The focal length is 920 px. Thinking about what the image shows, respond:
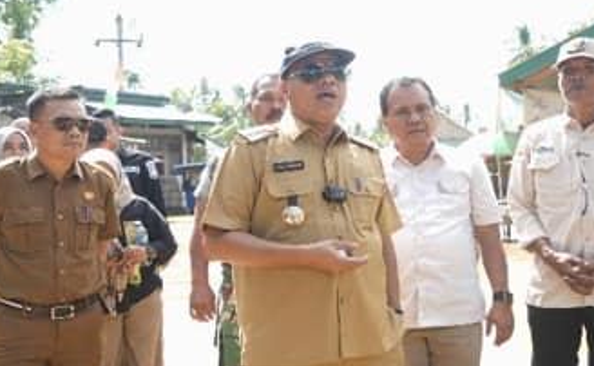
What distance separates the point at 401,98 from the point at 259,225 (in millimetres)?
1255

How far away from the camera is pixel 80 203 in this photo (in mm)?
4352

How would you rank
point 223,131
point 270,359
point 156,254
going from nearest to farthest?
point 270,359
point 156,254
point 223,131

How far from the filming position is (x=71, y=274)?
4.27 meters

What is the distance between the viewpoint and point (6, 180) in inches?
167

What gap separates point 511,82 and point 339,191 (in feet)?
43.4

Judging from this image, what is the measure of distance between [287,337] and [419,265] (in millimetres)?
1236

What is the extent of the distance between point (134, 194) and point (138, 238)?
0.37 m

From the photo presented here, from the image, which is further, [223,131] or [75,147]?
[223,131]

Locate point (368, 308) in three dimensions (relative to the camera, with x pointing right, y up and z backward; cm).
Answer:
(26, -45, -329)

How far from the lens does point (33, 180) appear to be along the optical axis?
4291 mm

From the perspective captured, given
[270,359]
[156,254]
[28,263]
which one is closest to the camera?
[270,359]

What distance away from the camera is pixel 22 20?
123ft

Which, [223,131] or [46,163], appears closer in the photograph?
[46,163]

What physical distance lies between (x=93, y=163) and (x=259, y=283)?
188cm

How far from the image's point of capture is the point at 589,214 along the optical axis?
13.9ft

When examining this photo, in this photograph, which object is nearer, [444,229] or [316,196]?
[316,196]

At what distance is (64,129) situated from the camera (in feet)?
14.0

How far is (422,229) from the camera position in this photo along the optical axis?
4.32m

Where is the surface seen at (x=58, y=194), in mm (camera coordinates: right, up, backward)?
(-1087, -56, -4305)

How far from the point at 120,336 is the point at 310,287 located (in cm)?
300

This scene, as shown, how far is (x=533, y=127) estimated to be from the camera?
459 centimetres

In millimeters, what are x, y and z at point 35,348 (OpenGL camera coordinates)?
(-1179, -751, -4233)
